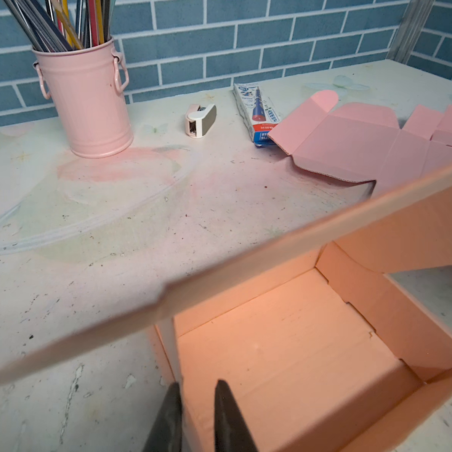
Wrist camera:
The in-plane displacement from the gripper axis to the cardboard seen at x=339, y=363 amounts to 10.0 cm to the right and 5.9 cm down.
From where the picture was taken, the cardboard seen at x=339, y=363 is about 17.5 cm away.
